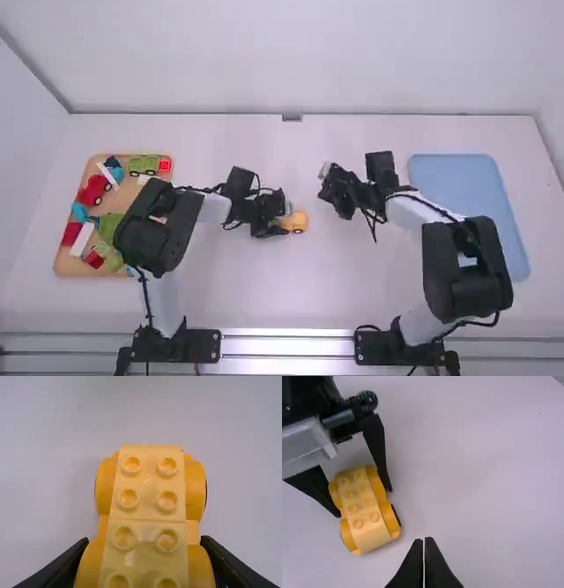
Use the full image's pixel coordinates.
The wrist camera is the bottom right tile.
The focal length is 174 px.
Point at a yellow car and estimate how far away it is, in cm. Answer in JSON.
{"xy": [361, 504], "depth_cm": 17.3}
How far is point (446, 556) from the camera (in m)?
0.186
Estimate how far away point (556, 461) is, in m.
0.237
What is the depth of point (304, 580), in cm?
17.8
